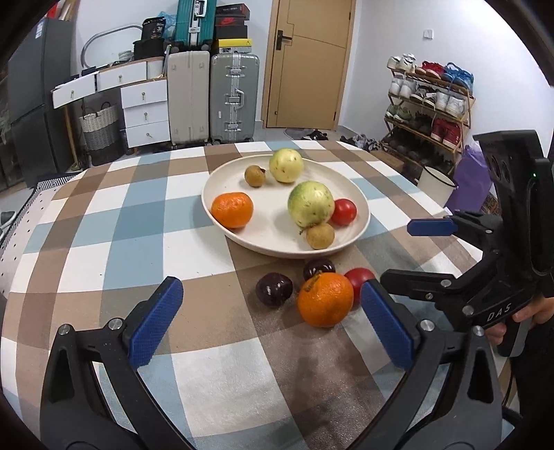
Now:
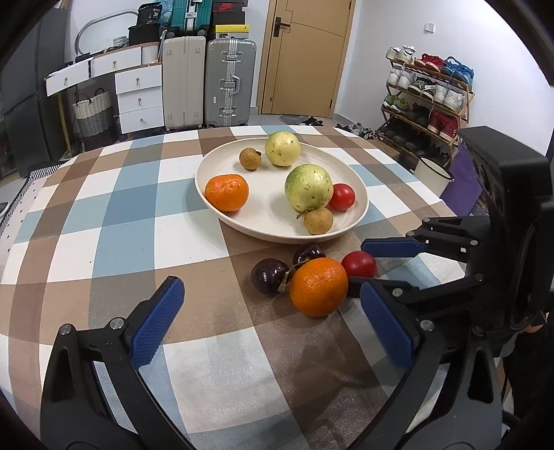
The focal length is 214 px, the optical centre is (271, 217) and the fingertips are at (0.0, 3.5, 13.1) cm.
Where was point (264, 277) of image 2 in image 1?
[268, 291]
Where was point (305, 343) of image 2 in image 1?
[308, 353]
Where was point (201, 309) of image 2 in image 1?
[207, 321]
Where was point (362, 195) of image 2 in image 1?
[364, 209]
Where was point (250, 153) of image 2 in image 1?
[255, 171]
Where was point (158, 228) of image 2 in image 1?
[166, 244]
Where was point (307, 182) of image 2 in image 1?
[308, 199]
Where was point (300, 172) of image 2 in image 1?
[301, 189]
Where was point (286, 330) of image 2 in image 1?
[290, 341]
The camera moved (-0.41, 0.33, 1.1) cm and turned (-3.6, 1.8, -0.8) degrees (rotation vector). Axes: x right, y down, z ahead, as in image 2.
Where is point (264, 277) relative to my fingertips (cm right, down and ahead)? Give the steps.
Match in image 1: (268, 291)
Lens distortion: small
Corrected for the turn = (268, 291) rotated by (3.6, -1.8, 0.8) degrees = (260, 276)
Disparity in x = 260 - 264 = -4 px, too small to triangulate
Depth ~ 18.8 cm
Right of the camera ~ -0.6 cm
Down from the camera ~ 5.5 cm
Offset = (right, down, depth) - fingertips = (-0.6, 5.5, 18.8) - (0.0, 3.5, 13.1) = (-0.6, 2.0, 5.7) cm
Would the fingertips close on that exact spot? no
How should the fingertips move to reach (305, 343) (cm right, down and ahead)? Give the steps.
Match in image 1: (308, 353)
Lens distortion: too large to triangulate
Depth ~ 16.5 cm
Right of the camera ~ 3.0 cm
Down from the camera ~ 11.3 cm
Offset = (right, down, depth) - fingertips = (3.0, 11.3, 16.5) - (0.0, 3.5, 13.1) = (3.0, 7.8, 3.4) cm
Would the fingertips close on that exact spot? no
